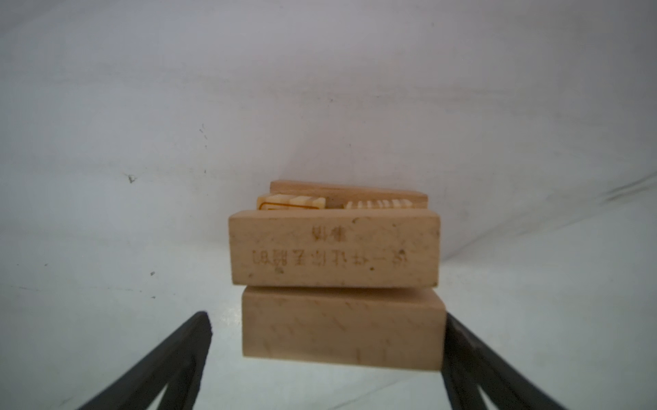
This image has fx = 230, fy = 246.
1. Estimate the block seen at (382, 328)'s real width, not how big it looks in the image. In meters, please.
Roughly 0.026 meters.
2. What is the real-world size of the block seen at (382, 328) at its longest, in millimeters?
Approximately 74 millimeters.
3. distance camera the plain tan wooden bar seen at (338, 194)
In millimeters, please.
The camera is 110 millimeters from the plain tan wooden bar seen at (338, 194).
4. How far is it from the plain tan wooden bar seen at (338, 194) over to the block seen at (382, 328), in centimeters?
It's about 5.4 centimeters.
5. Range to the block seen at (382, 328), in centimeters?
Close to 8.4 centimeters.
